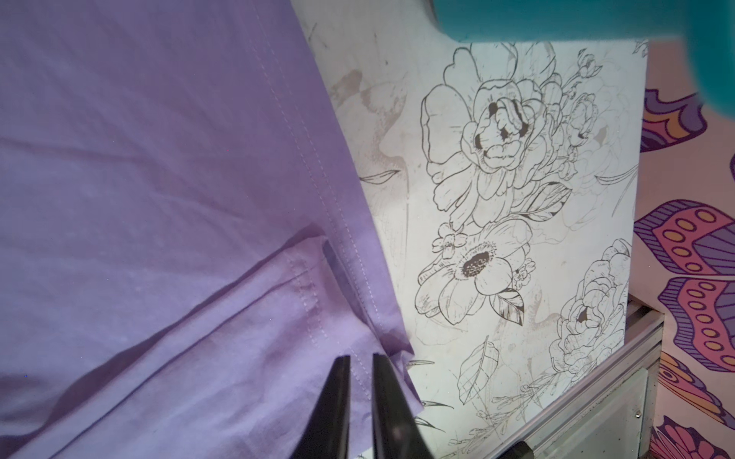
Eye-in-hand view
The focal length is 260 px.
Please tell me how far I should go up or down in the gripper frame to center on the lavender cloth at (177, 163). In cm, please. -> 6.2 centimetres up
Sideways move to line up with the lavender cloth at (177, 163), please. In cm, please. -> 7.5 centimetres to the left
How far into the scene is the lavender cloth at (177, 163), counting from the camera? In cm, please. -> 10.4 centimetres
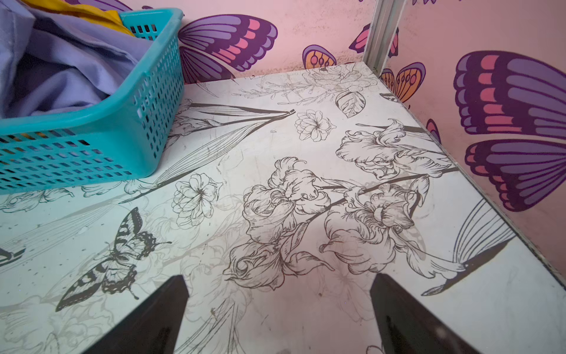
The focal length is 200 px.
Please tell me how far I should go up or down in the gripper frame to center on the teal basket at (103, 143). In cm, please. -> 3.0 centimetres up
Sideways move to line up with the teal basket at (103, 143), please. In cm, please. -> 16.2 centimetres to the left
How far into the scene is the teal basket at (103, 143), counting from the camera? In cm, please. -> 18.2 centimetres
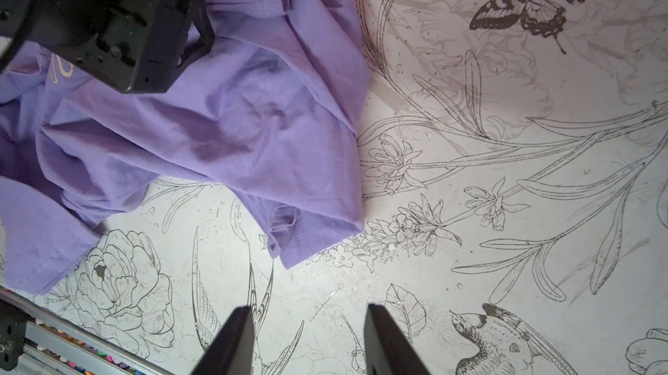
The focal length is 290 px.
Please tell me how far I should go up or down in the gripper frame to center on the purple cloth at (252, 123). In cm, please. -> 0.5 centimetres up
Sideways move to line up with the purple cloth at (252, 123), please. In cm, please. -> 4.7 centimetres to the left
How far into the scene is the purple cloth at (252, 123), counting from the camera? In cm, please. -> 23.8 centimetres
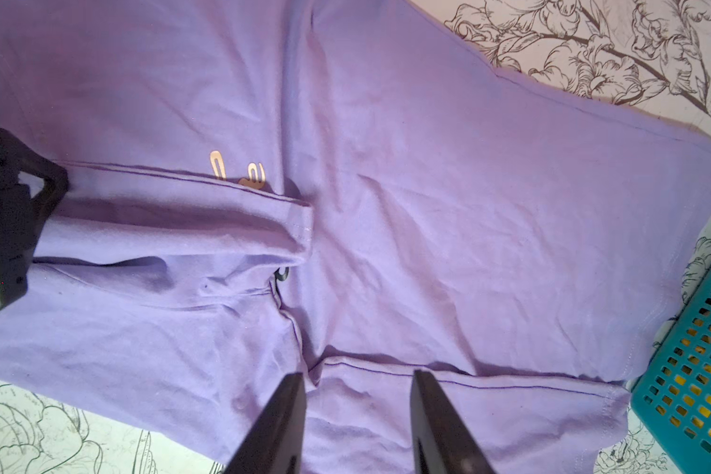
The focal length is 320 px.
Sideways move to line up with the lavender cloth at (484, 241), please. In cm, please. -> 10.4 centimetres to the right
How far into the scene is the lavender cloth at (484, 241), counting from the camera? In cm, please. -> 26.9 centimetres
